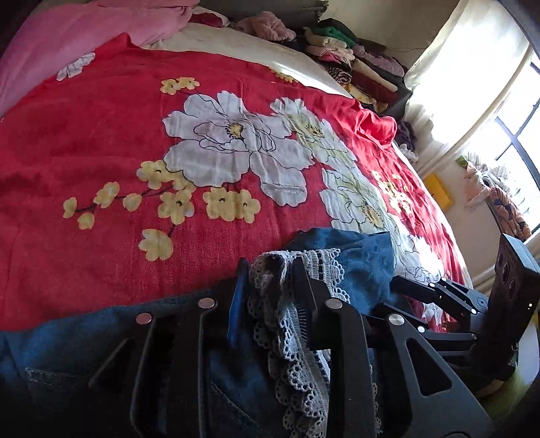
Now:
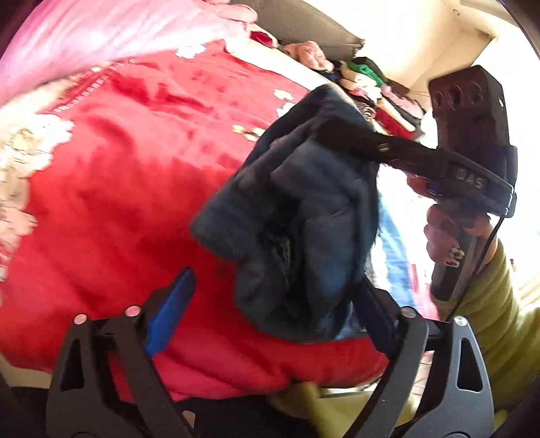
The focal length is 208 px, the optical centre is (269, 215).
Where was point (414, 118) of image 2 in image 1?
[395, 76]
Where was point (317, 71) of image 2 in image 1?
[277, 42]
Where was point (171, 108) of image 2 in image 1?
[4, 205]
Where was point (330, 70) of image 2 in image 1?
[292, 38]
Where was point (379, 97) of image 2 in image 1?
[352, 59]
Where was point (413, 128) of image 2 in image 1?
[396, 88]
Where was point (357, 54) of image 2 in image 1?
[321, 17]
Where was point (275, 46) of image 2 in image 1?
[225, 25]
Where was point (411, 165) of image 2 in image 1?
moved
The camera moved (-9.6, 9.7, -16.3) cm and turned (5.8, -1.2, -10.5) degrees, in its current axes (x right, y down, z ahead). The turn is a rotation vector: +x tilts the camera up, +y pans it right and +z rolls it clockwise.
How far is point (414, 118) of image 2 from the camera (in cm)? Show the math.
Same point in image 1: (395, 76)
Lens distortion: too large to triangulate
Estimated depth ~ 155.0 cm
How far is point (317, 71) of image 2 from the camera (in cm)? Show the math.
Same point in image 1: (277, 42)
Lens distortion: too large to triangulate
Estimated depth ~ 138.6 cm
